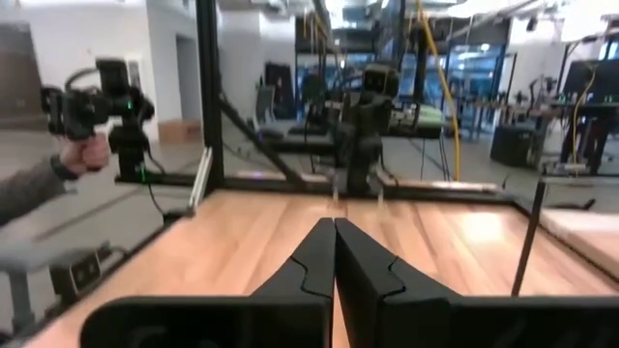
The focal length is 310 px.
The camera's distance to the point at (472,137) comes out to 481 cm.
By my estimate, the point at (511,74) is 442 cm from the camera.
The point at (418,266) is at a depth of 48 cm.
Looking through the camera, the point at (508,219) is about 66 cm away.
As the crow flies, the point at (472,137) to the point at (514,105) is 70 cm.
